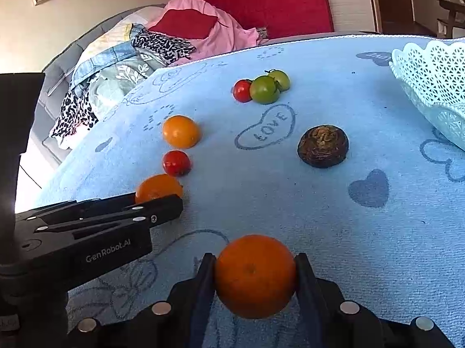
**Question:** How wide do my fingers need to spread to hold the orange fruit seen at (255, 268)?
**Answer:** 35 millimetres

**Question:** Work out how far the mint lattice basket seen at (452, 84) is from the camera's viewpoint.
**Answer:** 198 millimetres

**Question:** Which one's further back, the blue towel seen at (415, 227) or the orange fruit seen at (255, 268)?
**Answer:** the blue towel

